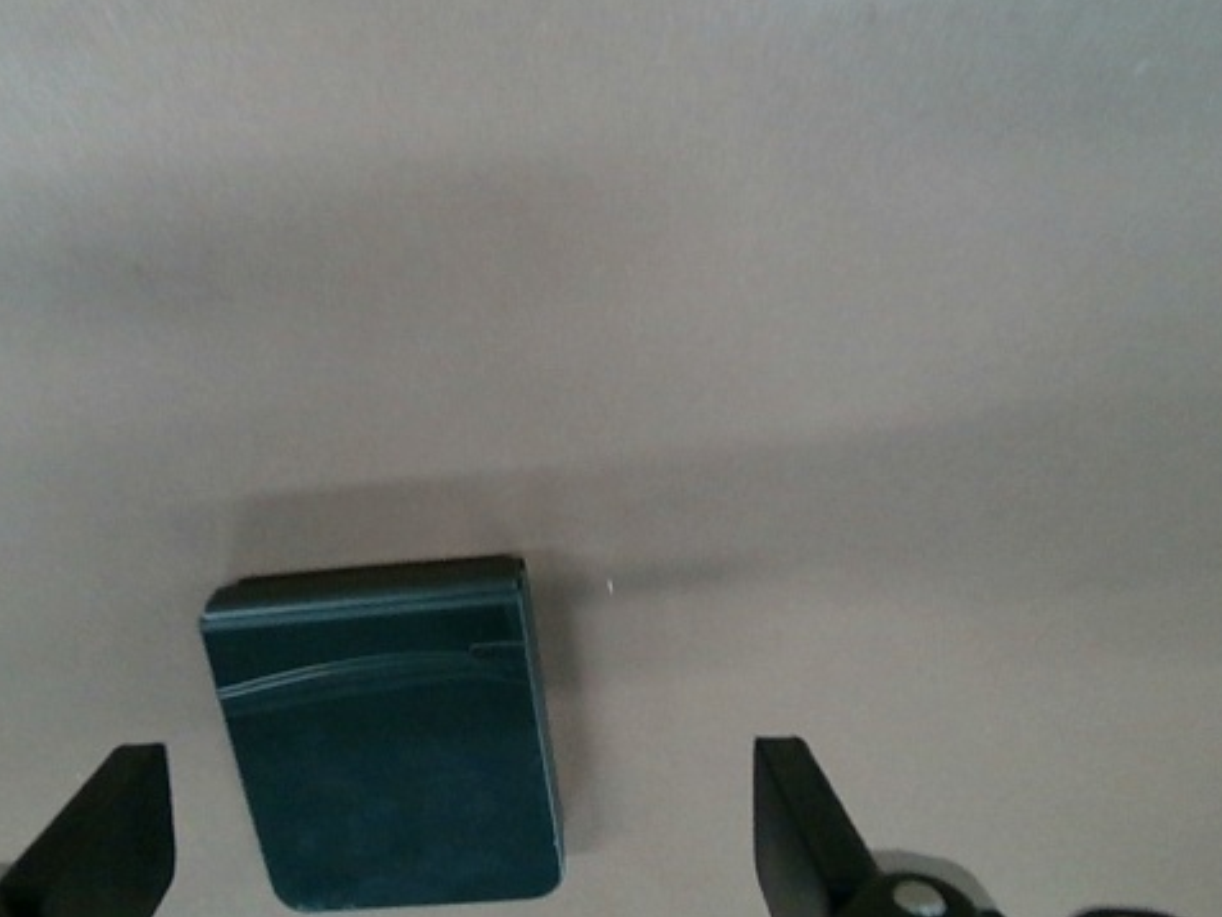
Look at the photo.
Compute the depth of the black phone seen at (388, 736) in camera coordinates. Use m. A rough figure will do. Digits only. 0.22
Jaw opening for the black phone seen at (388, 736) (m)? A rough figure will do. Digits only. 0.07
